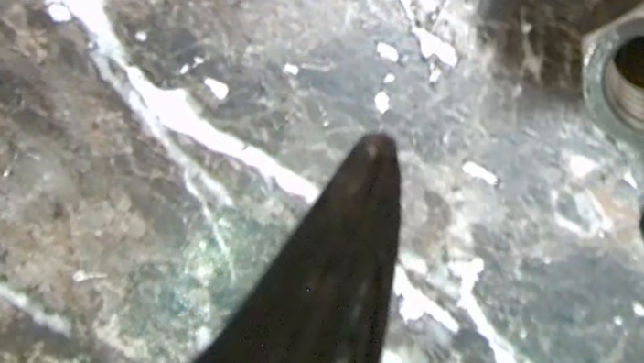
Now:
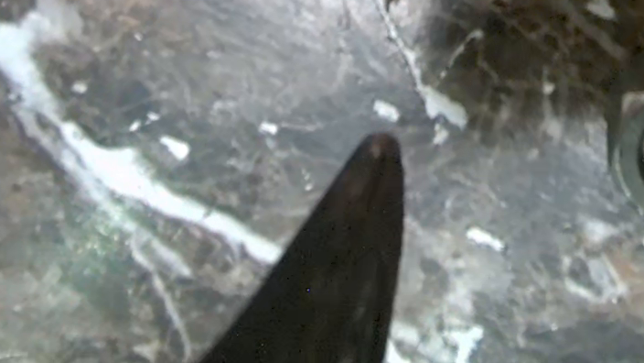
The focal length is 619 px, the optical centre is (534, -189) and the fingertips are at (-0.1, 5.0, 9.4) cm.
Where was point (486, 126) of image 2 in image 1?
[473, 64]
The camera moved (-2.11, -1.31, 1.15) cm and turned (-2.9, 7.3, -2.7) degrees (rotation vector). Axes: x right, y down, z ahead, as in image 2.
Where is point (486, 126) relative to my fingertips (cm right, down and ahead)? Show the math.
In image 1: (473, 64)
Lens distortion: small
With the camera's turn undone = (473, 64) rotated by (2.9, -7.3, 2.7) degrees = (383, 28)
Shift in x = 383 - 486 = -103 px
Pixels from centre = 383 - 534 = -151 px
Depth = (focal length · move right - pixels from centre · move ahead) / shift = (619 · (-2.11) - (-151) · 1.15) / (-103) = (-1306.09 - (-173.65)) / (-103) = -1132.44 / (-103) = 11.0 cm
Right of the camera ≈ -0.9 cm
Down from the camera ≈ 5.3 cm
From the fingertips = (right, down, depth) - fingertips = (-0.9, 5.3, 11.0) - (-0.1, 5.0, 9.4) = (-0.8, 0.3, 1.6) cm
Between the fingers? maybe
